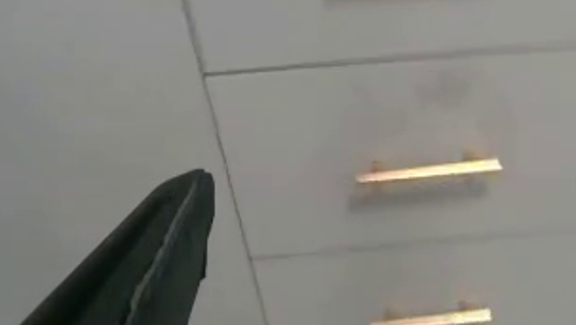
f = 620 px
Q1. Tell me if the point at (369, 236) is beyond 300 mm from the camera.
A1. Yes

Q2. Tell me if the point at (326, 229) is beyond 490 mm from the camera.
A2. Yes

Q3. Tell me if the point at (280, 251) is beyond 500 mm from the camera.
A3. Yes

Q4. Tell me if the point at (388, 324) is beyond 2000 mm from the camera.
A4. No

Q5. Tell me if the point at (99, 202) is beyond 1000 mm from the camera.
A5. No

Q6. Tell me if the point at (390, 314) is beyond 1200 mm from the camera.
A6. No

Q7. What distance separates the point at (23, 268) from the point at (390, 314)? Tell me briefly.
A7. Approximately 413 mm.

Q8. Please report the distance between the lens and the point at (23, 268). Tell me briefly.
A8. 737 mm or so.

